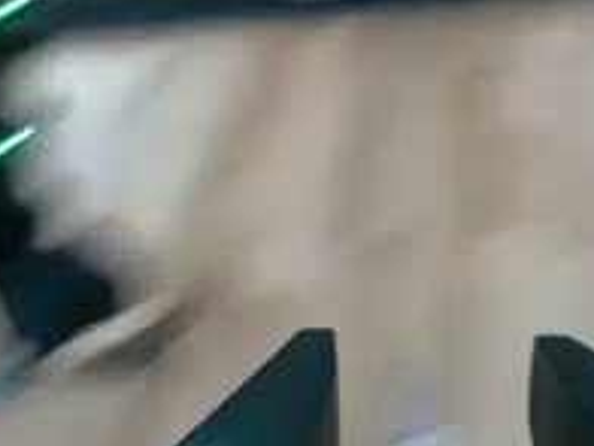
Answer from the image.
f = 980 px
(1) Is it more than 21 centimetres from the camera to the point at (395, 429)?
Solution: yes
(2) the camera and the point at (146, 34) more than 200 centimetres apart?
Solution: no
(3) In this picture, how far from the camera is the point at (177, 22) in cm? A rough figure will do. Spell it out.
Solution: eighty-four centimetres
